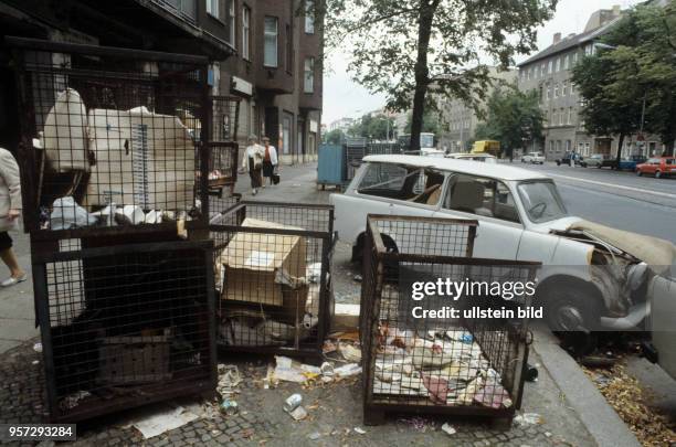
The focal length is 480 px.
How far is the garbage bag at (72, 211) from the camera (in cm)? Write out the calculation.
Edges: (49, 218), (96, 218)
Real span ≈ 26.9 cm
Apparent span = 96 - 49 = 47 px
Depth = focal length × real span / apparent span = 480 × 26.9 / 47 = 274.7 cm
